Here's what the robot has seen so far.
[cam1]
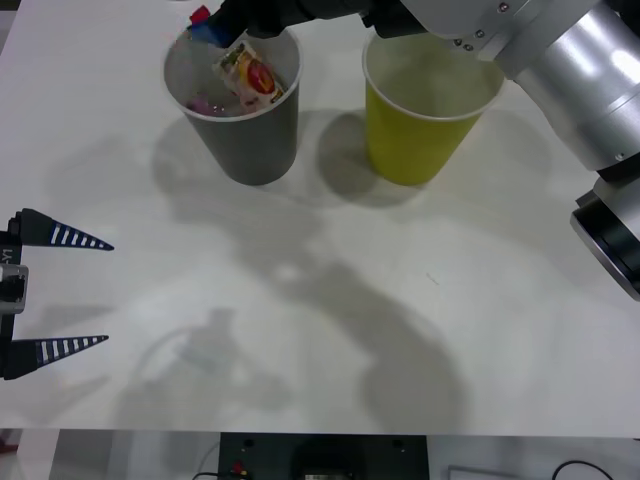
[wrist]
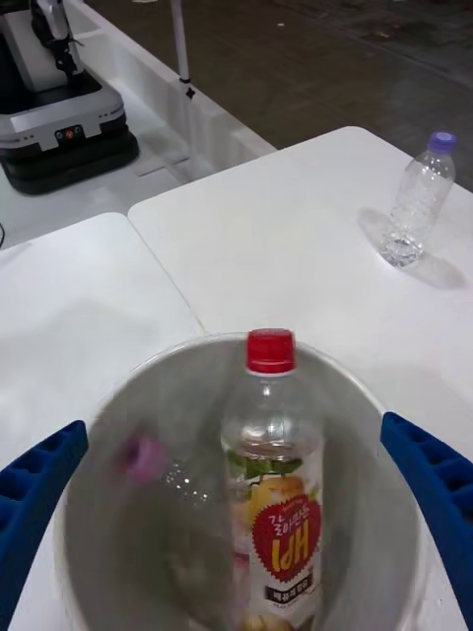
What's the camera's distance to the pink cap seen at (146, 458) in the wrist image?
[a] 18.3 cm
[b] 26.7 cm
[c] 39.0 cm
[b]
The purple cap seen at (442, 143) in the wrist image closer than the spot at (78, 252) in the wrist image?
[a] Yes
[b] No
[a]
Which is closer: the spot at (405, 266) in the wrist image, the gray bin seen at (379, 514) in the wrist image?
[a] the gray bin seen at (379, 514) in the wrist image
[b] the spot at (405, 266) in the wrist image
[a]
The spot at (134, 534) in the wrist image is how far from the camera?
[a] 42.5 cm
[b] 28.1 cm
[b]
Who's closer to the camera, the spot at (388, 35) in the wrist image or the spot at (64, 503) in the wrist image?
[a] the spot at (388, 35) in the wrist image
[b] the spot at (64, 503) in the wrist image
[b]
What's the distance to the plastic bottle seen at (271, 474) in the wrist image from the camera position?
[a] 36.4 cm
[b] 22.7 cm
[b]
